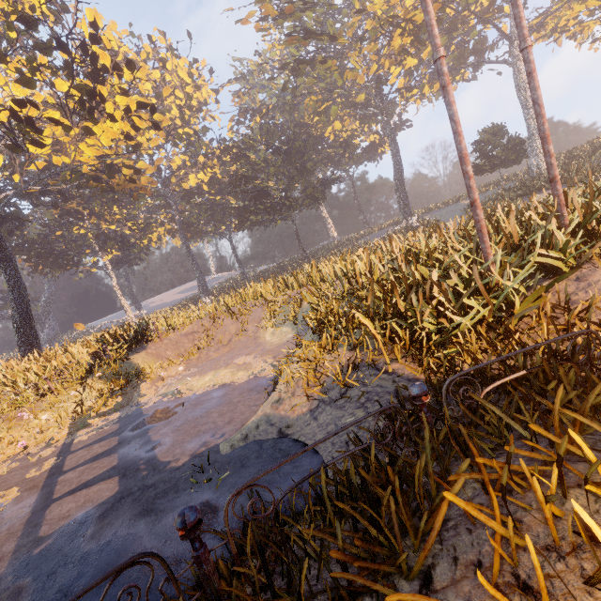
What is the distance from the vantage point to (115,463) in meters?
6.26

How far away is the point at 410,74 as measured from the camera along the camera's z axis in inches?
1404

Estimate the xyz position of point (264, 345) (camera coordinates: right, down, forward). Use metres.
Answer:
(-1.41, 1.74, 11.74)

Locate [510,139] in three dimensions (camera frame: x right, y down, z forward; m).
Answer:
(19.22, -14.75, 27.52)

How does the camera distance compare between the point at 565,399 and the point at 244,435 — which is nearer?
the point at 565,399

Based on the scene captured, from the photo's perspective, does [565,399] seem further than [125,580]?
No

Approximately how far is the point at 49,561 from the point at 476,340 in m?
6.85

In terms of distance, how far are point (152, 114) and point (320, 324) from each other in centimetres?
1941

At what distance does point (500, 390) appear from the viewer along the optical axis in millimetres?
3342

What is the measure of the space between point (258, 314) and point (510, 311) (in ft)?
34.9

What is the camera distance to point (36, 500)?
5.77 meters

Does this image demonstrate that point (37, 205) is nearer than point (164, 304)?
Yes

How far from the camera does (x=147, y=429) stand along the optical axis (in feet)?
24.9

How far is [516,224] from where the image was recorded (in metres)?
7.23

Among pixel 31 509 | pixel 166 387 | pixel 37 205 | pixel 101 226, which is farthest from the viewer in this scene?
pixel 101 226

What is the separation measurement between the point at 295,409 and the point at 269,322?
7959 mm

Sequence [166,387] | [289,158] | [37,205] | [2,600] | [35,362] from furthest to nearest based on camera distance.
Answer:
1. [289,158]
2. [37,205]
3. [35,362]
4. [166,387]
5. [2,600]

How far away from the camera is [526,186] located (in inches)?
914

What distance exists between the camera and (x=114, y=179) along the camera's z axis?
25.1m

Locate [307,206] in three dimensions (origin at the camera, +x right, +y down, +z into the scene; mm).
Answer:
(869, -11640, 37062)

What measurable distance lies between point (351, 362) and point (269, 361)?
14.8 ft

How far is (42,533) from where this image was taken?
183 inches

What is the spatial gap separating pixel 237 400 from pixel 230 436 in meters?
1.80
